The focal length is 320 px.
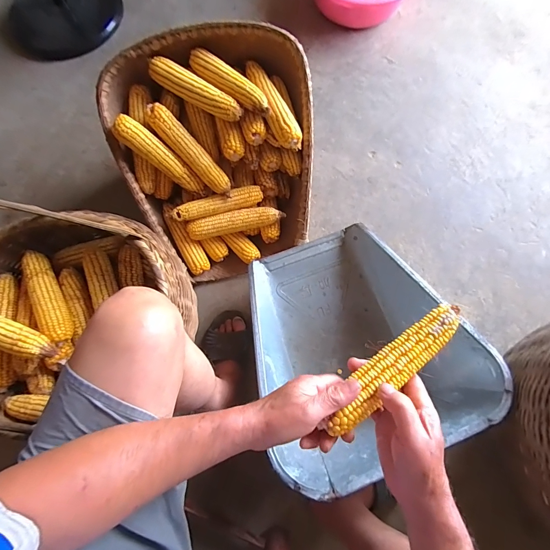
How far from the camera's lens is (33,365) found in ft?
1.948

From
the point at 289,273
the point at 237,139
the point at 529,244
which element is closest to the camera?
the point at 237,139

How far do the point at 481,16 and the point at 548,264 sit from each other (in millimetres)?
849

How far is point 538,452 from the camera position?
1.521 feet

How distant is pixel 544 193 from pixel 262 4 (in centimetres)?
105.6

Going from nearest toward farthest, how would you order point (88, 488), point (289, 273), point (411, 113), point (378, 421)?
point (88, 488), point (378, 421), point (289, 273), point (411, 113)

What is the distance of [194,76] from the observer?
0.651 meters

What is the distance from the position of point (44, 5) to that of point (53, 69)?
0.618 feet

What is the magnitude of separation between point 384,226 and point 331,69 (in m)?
0.542

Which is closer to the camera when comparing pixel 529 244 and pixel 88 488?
pixel 88 488

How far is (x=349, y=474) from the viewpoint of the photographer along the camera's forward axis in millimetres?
518

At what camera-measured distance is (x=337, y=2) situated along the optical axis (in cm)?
96.2

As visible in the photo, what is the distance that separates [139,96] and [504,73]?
3.542 feet

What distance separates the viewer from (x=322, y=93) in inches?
38.07

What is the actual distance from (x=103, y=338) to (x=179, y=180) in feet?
1.564

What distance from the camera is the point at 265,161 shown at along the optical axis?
74.6 cm

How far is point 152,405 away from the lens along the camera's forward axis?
13.74 inches

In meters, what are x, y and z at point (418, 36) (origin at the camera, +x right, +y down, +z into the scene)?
(0.462, -0.767, 1.025)

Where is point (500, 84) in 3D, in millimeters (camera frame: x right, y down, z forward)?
(695, -588, 982)

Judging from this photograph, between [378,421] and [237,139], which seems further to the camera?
[237,139]

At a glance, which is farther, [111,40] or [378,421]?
[111,40]

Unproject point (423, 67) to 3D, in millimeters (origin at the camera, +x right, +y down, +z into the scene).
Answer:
(463, -645, 993)

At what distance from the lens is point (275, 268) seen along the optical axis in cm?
75.5
